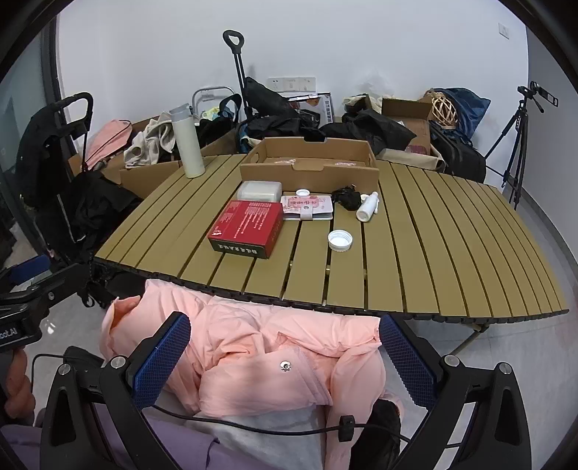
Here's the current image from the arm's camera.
Give me the depth of point (285,333).
Answer: Around 246 millimeters.
farther from camera: point (126,158) than point (370,209)?
Answer: Yes.
Give the range difference of point (174,154) relative to point (204,385).
Answer: Around 569 millimeters.
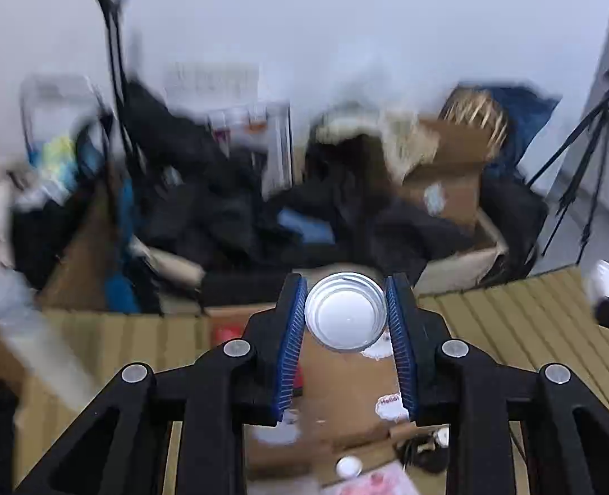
Give me the depth of point (543,142).
Answer: Around 1083 millimeters.
farther from camera: point (352,41) than point (375,293)?
Answer: Yes.
Give the range difference of point (537,142) relative to point (520,207).
Answer: Around 288 millimeters.
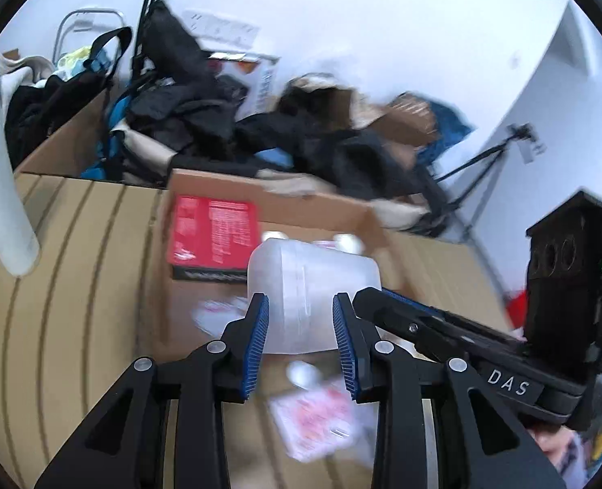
Give me the depth of point (281,410).
Answer: Around 198 millimeters.
Give the range difference of point (282,104) relative to point (107,270).
Answer: Around 470 millimeters.
